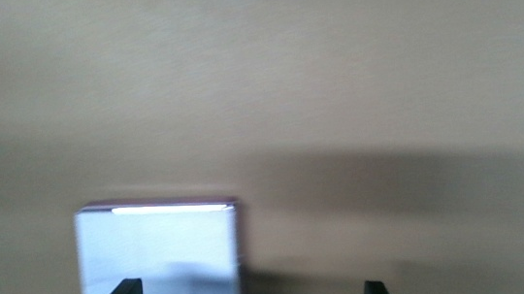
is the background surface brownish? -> Yes, brownish tan.
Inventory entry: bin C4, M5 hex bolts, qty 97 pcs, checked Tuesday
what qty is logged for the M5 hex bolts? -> 97 pcs
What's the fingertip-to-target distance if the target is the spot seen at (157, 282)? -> 1.9 inches
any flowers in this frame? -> No, there are no flowers in view.
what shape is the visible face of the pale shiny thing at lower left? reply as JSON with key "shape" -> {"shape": "rectangle"}
